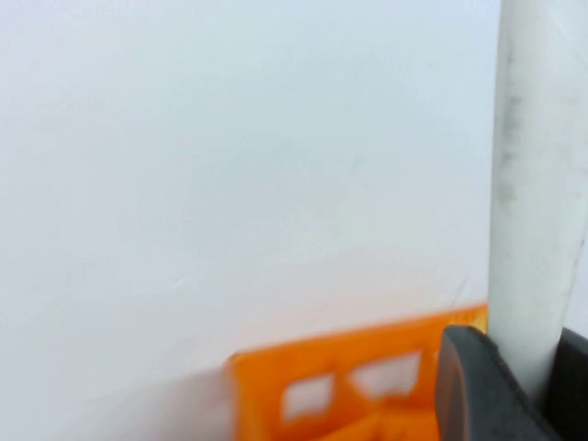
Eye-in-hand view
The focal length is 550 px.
Distance of pixel <464, 353> from the lens?
97 millimetres
What's the camera depth reading for pixel <565, 344>?
101 millimetres
How far off is pixel <527, 377> from whoever took this picture?
110 millimetres
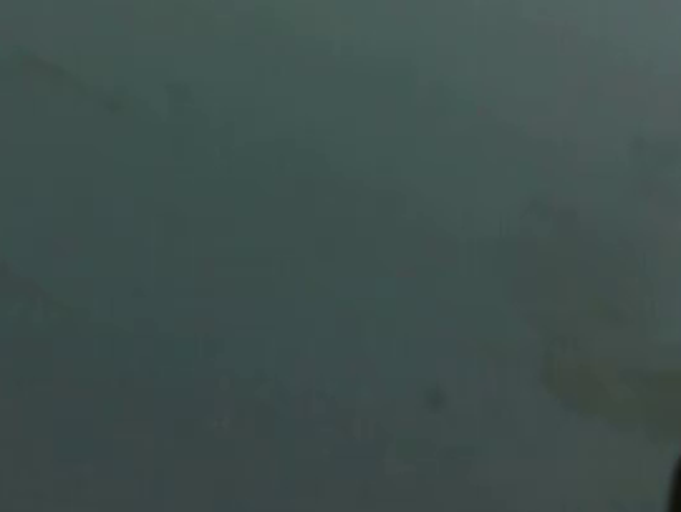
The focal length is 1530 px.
Distance of pixel <417, 84> from the lens?
454 millimetres
What's the camera depth reading for pixel <498, 364>?
376 millimetres
How far off is pixel <452, 407> from whoever took this picture?
362 millimetres
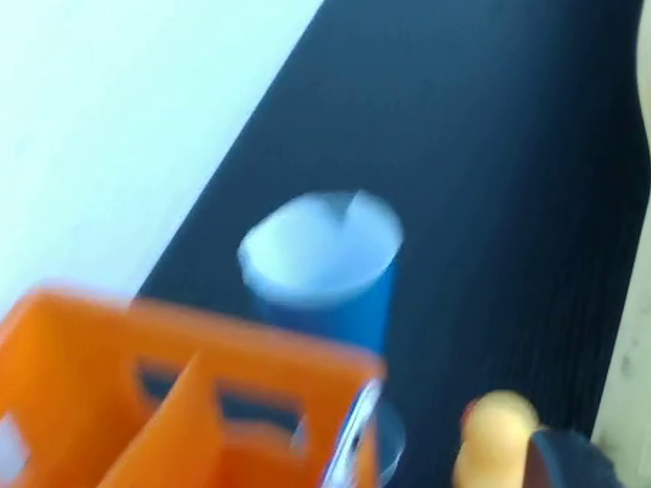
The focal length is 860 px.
Distance of pixel <595, 482> from the lens?
95 millimetres
What's the camera depth reading for pixel <548, 379>?
483 millimetres
How far off is pixel <607, 46> from whoever took this picture?
707 millimetres
